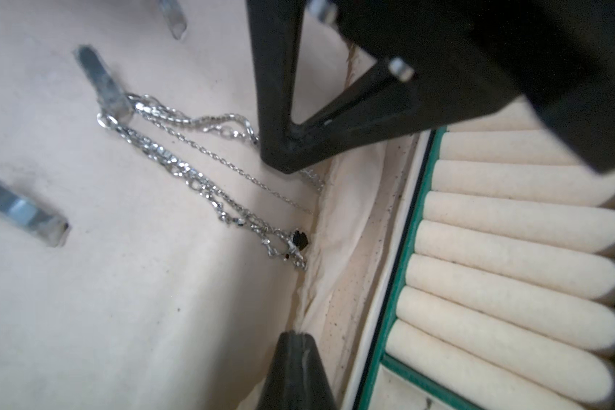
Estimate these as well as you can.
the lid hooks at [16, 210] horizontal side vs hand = left
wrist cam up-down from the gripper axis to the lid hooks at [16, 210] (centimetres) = up: 5.5
